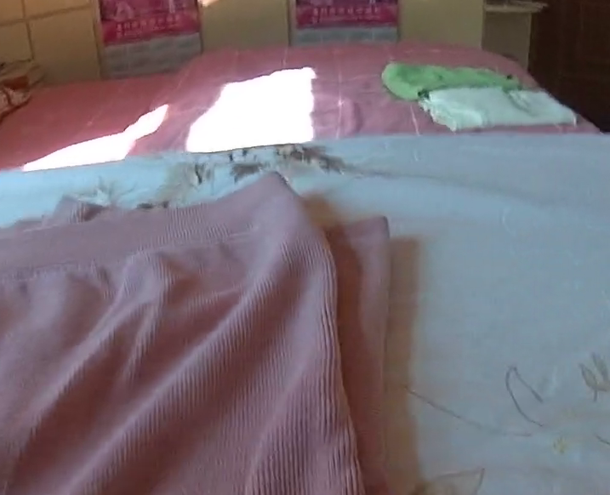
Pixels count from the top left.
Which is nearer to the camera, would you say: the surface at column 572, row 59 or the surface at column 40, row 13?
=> the surface at column 40, row 13
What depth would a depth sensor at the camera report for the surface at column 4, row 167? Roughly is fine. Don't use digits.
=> one hundred thirty-eight centimetres
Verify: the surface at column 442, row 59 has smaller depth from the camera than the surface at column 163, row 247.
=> no
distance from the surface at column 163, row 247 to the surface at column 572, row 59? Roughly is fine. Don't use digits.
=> three hundred two centimetres
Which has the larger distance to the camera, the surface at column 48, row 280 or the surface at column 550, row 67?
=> the surface at column 550, row 67
